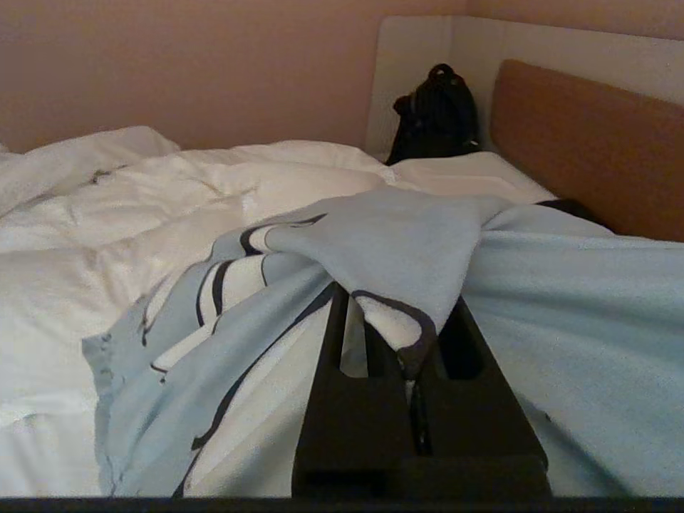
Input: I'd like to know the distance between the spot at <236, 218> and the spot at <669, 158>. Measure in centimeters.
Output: about 90.6 centimeters
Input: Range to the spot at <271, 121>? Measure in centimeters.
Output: about 208.9 centimeters
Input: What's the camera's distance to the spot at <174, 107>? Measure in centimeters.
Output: about 199.0 centimeters
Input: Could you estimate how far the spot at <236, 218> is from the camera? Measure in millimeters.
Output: about 1009 millimeters
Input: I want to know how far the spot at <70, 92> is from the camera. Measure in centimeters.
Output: about 189.6 centimeters
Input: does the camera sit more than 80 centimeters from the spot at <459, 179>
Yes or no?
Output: yes
